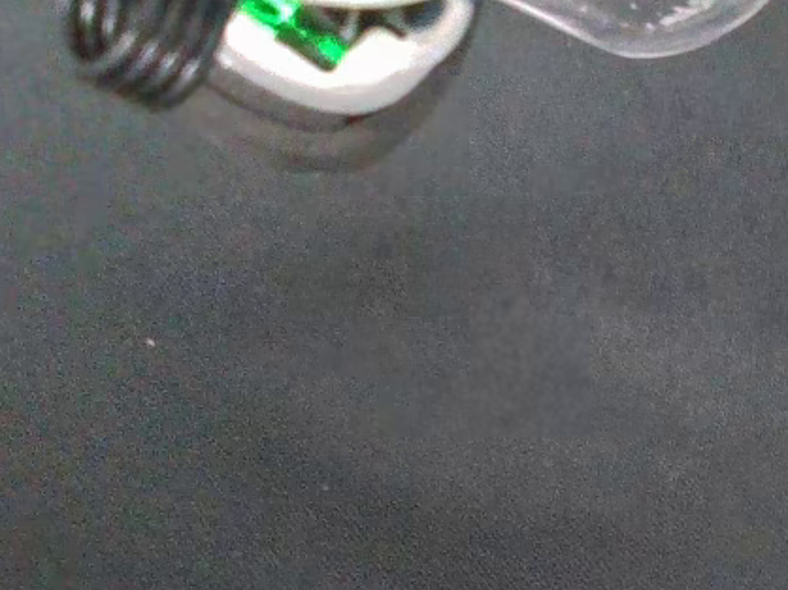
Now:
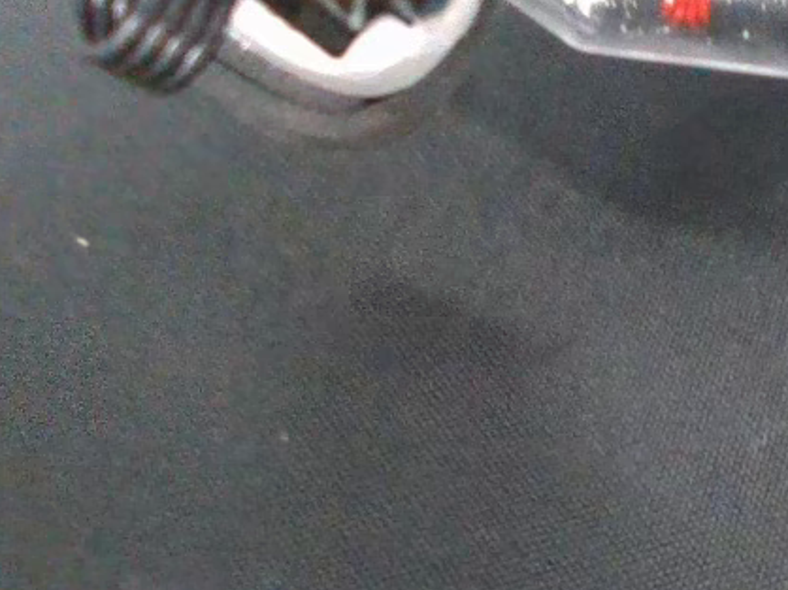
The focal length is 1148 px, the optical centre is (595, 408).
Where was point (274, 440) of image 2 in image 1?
[317, 490]
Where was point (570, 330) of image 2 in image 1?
[533, 397]
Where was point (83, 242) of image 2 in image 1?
[152, 342]
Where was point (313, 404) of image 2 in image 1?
[344, 461]
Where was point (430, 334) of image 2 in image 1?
[428, 403]
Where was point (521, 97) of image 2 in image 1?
[481, 215]
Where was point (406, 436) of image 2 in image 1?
[417, 482]
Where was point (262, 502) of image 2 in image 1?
[313, 537]
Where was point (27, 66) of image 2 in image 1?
[81, 195]
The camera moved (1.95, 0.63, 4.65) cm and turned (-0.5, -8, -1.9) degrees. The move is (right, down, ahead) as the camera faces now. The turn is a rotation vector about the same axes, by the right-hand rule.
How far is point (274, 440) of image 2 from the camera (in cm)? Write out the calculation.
Match in image 1: (317, 490)
Lens distortion: small
Corrected for the turn = (317, 490) rotated by (0.5, 8, 1.9) degrees = (480, 472)
Parallax in x = 480 - 274 = 206 px
Pixels from centre = 480 - 595 = -115 px
Depth = (focal length * move right - pixels from centre * move ahead) / parallax = (1148 * 1.95 - (-115) * 4.65) / 206 = (2238.6 - (-534.75)) / 206 = 2773.35 / 206 = 13.5 cm
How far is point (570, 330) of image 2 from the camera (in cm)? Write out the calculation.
Match in image 1: (533, 397)
Lens distortion: small
Corrected for the turn = (533, 397) rotated by (0.5, 8, 1.9) degrees = (694, 388)
Parallax in x = 694 - 570 = 124 px
Pixels from centre = 694 - 595 = 99 px
Depth = (focal length * move right - pixels from centre * move ahead) / parallax = (1148 * 1.95 - 99 * 4.65) / 124 = (2238.6 - 460.35) / 124 = 1778.25 / 124 = 14.3 cm
